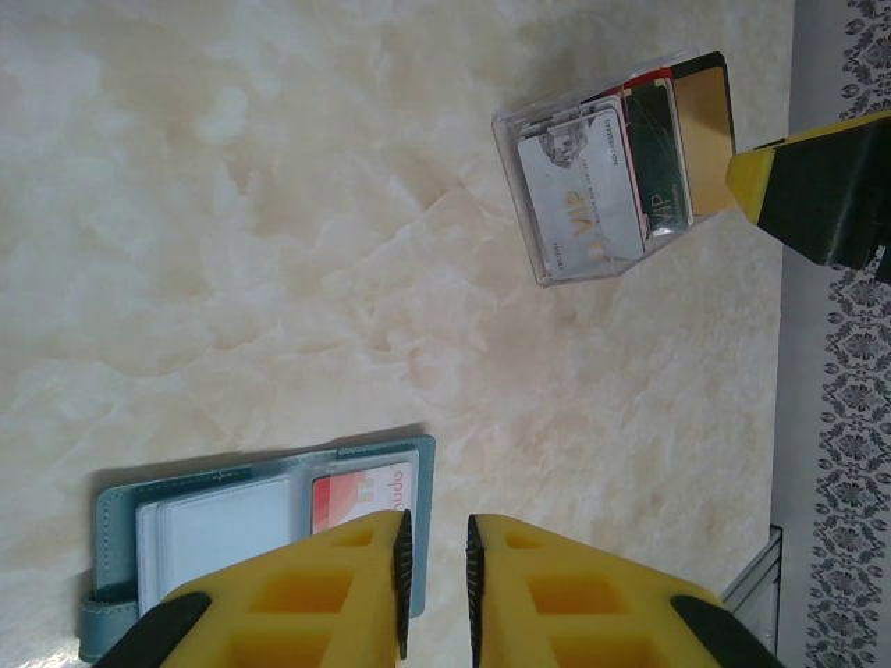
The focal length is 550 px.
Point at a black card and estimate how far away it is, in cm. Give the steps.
Position in the image: (648, 100)
Edge pixels: (645, 82), (667, 232)
Size in pixels = √((667 - 645)² + (232 - 82)²) = 152 px
Physical size ≈ 8.4 cm
Distance from the camera = focal length · physical size / size in pixels = 550 · 8.4 / 152 = 30.4 cm
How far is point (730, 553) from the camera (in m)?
0.606
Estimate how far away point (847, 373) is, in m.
0.612
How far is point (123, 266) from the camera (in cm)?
20.0
